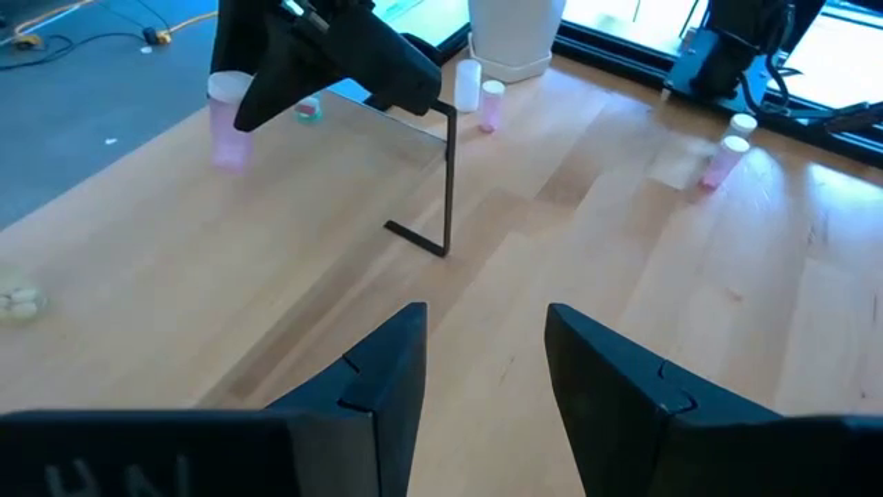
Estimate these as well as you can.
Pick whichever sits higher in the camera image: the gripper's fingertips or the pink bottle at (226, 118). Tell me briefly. In the camera image, the pink bottle at (226, 118) appears higher than the gripper's fingertips.
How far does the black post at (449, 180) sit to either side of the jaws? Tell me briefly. 0.8 cm left, more or less.
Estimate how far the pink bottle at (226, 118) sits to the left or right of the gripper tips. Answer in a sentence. My estimate is 14.9 cm left.
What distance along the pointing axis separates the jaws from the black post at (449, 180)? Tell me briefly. Approximately 28.0 cm.
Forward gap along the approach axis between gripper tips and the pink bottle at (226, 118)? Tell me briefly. 19.6 cm or so.
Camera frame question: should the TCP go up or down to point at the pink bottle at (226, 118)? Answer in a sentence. I'd say up.
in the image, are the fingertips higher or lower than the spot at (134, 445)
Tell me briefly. In the image, the fingertips appear higher than the spot at (134, 445).
